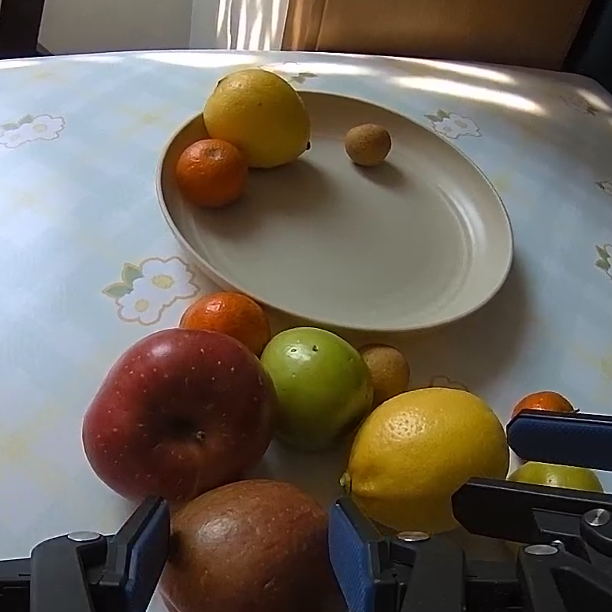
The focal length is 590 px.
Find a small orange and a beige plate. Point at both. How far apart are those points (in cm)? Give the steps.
Small orange: at (210, 173), depth ≈ 29.2 cm
Beige plate: at (399, 244), depth ≈ 31.6 cm
Difference in the image plane ≈ 10.8 cm
Depth difference = 31.6 - 29.2 = 2.4 cm
Distance = √(difference in the image plane² + depth difference²) = √(10.8² + 2.4²) = 11.1 cm
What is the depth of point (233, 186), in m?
0.30
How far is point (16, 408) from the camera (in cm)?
24.0
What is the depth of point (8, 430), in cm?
23.4
